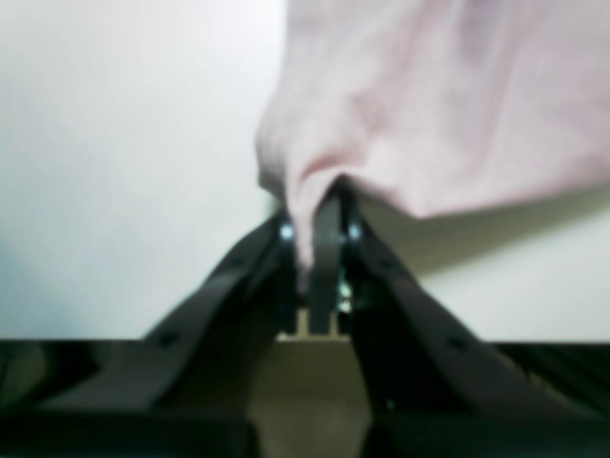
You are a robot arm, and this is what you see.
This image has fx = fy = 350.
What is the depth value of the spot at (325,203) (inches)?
4.3
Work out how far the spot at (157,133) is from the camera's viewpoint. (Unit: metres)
0.147
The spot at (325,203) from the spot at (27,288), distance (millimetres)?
148
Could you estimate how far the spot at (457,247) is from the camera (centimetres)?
15.0
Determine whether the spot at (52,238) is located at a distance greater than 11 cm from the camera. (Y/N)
Y
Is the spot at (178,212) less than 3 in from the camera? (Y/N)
N
